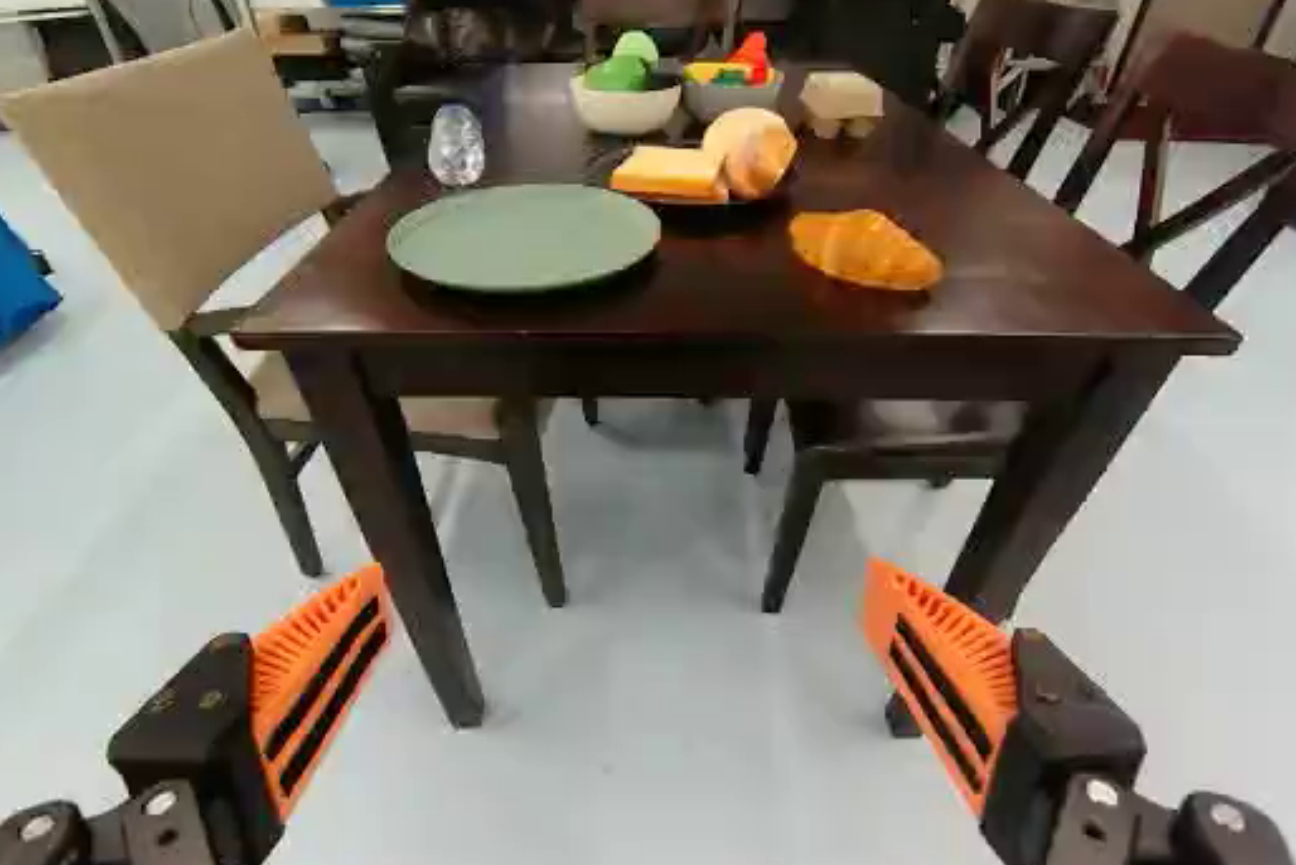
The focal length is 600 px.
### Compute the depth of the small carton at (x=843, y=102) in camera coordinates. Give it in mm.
832 millimeters

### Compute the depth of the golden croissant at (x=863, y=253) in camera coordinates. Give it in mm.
496 millimeters

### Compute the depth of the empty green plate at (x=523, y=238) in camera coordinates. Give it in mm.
577 millimeters

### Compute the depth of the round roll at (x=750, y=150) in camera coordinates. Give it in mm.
625 millimeters

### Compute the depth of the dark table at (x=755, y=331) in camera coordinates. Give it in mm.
454 millimeters

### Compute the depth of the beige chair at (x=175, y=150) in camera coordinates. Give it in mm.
749 millimeters

